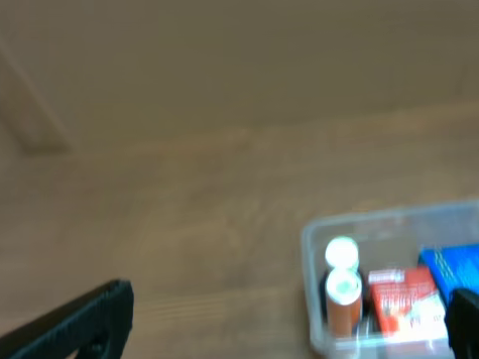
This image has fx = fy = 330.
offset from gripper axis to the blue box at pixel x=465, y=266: 19.4 cm right; 16.8 cm down.
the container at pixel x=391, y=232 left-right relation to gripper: Right.
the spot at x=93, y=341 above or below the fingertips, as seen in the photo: Below.
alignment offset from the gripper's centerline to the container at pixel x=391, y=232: 11.5 cm right; 13.8 cm down.
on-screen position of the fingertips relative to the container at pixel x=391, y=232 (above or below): Below.
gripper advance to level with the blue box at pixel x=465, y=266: 21.0 cm.
